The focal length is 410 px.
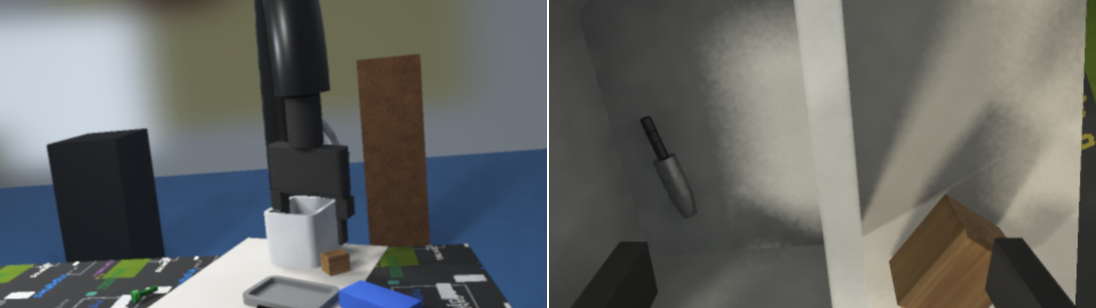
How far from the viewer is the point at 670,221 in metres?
0.142

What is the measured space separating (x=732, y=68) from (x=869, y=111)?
0.044 metres

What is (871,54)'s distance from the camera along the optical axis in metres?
0.124

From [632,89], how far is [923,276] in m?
0.105

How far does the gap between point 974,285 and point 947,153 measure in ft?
0.135

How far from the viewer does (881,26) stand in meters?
0.121

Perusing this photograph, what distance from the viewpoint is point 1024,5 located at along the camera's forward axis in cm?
11.8

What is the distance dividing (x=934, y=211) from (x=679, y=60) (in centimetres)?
9.3

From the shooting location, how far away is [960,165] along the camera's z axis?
0.135 metres

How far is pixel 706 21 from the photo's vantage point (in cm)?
12.0

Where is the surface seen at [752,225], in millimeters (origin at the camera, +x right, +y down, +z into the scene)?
(-24, 24, 142)

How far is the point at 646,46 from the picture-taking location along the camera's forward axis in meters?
0.123

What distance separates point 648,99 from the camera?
12.8 cm

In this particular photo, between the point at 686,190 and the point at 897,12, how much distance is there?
0.085 meters

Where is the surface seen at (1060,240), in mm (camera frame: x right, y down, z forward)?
(82, 30, 142)

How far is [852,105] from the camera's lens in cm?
13.0

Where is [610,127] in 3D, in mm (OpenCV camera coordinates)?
(-68, -8, 131)
